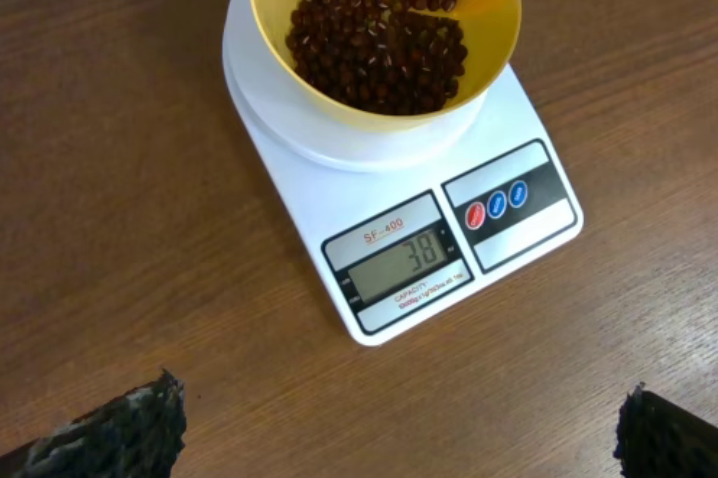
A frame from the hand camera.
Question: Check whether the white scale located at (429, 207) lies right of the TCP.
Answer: yes

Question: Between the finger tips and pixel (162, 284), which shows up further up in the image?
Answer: In the image, pixel (162, 284) appears further up.

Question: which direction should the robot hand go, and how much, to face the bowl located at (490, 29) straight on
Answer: Slide 1.6 in to the right and 2.6 in up.

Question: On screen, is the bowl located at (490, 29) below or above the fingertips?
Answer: The bowl located at (490, 29) appears above the fingertips in the picture.

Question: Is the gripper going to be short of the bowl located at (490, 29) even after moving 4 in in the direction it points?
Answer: yes

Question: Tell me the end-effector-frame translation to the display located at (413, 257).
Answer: The fingertips will meet the display located at (413, 257) after a gripper-frame move of 0.1 in to the right, 1.8 in down and 6.1 in forward.

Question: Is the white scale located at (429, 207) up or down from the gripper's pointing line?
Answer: In the gripper's own frame, the vertical direction toward the white scale located at (429, 207) is down.

